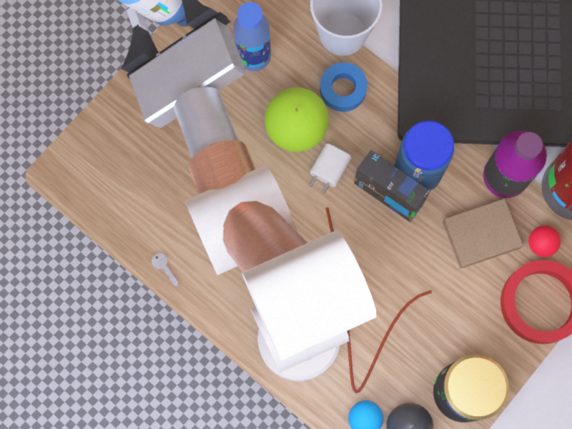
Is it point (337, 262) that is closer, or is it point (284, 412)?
point (337, 262)

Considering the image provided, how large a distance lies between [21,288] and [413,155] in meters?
1.02

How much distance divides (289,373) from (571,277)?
1.215 feet

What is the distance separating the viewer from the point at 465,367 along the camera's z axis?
122.1 cm

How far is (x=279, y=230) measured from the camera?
907 millimetres

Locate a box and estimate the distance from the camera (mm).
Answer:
[390, 186], 1304 mm

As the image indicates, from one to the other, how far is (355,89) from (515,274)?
0.31m

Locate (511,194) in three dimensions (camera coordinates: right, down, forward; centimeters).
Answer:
(28.6, -2.6, 135.6)

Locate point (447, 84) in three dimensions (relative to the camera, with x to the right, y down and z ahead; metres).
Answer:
(0.212, -0.171, 1.399)

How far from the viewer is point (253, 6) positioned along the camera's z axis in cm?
129.0

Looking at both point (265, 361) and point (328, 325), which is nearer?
point (328, 325)

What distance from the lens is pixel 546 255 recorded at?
1335 mm

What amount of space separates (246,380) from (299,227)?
2.227 ft

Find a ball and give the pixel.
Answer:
(544,241)

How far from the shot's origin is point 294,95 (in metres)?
1.33

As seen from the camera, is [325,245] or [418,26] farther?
[418,26]

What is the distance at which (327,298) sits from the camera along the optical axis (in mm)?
824

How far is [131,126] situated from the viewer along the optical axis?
1.40 metres

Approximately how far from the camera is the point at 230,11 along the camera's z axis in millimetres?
1437
